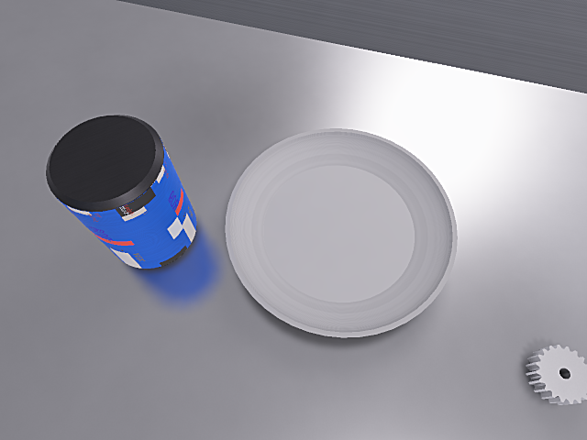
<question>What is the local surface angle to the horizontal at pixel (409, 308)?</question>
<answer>38°</answer>
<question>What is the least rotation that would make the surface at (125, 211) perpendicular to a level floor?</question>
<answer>0°</answer>
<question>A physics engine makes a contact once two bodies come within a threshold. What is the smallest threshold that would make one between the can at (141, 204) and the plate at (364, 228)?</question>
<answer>27 millimetres</answer>
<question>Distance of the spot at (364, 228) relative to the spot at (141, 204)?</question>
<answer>183 millimetres</answer>
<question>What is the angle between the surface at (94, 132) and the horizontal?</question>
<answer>0°</answer>
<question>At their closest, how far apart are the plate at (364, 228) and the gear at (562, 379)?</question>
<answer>80 millimetres</answer>
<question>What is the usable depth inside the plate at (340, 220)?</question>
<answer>16 millimetres</answer>
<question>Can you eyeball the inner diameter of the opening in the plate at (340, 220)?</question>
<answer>181 millimetres</answer>
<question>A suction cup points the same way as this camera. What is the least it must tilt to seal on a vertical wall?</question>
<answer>64°</answer>
